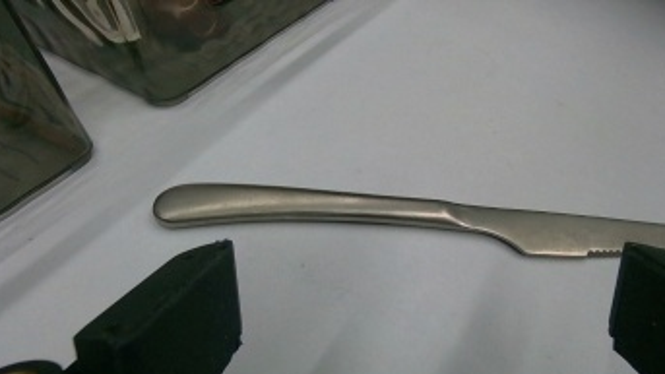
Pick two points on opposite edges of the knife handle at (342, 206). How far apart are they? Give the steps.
True size ≈ 11.3 cm
Endpoints: (154, 205), (456, 208)
Size in pixels = √((456 − 154)² + (208 − 205)²) = 302 px
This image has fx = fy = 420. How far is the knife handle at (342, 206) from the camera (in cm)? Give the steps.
Distance = focal length × true size ÷ size in pixels = 420 × 11.3 ÷ 302 = 15.7 cm
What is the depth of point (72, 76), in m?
0.194
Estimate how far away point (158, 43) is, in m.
0.168
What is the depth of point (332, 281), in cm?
14.7
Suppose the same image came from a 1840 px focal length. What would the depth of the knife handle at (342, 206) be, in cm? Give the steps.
Distance = focal length × true size ÷ size in pixels = 1840 × 11.3 ÷ 302 = 68.8 cm
